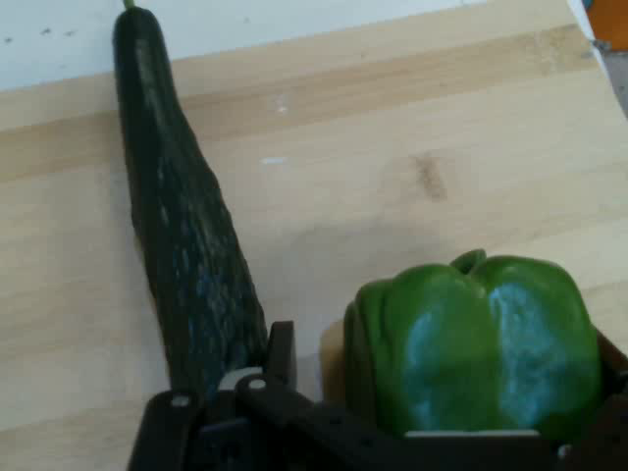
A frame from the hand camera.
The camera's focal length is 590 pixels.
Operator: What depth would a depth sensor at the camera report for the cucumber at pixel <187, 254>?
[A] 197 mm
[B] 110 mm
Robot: A
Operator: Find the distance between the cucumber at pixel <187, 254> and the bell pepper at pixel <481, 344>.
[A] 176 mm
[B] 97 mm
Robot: B
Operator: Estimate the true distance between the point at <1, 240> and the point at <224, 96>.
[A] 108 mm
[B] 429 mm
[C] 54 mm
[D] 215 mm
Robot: A
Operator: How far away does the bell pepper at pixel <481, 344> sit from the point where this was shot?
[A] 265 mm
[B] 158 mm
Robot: B
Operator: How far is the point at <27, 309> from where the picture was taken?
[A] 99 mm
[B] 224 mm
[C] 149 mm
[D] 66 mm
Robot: B
